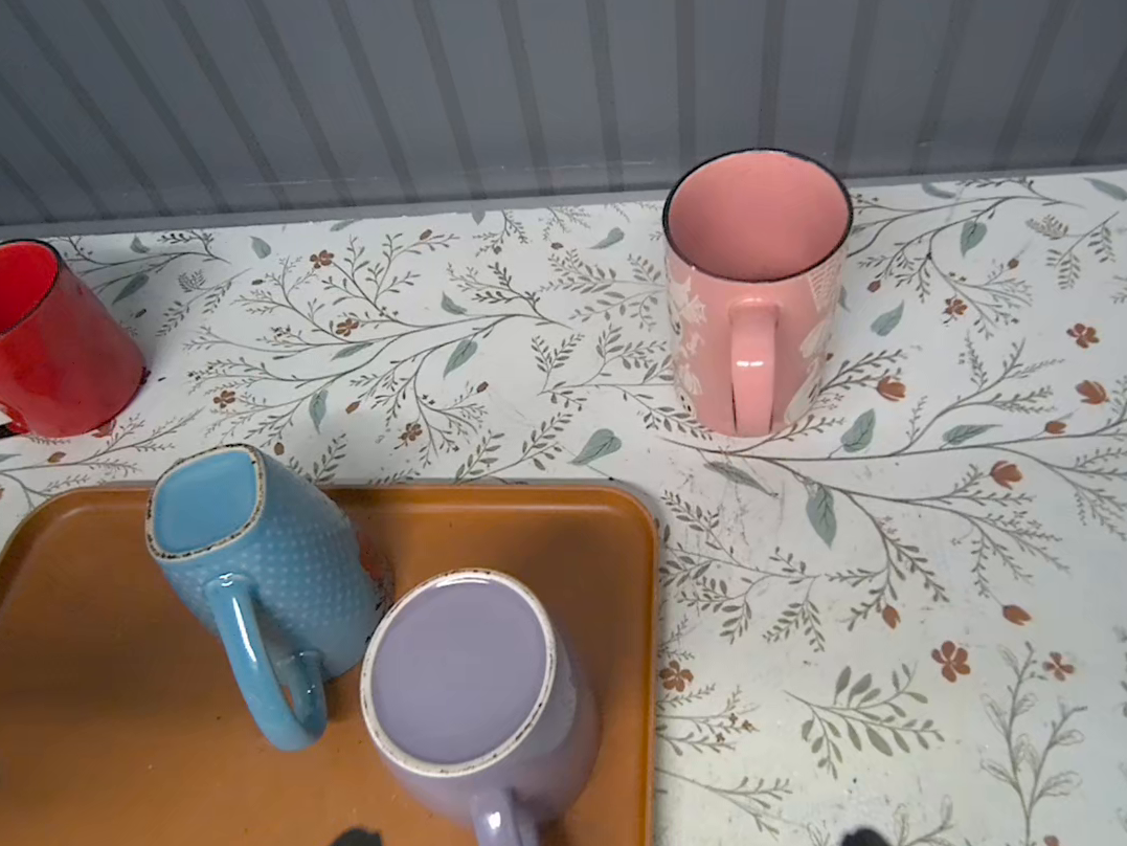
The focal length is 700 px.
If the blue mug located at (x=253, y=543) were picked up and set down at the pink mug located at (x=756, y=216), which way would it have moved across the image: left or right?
right
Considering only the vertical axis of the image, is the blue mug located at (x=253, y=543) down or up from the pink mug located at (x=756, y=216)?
down
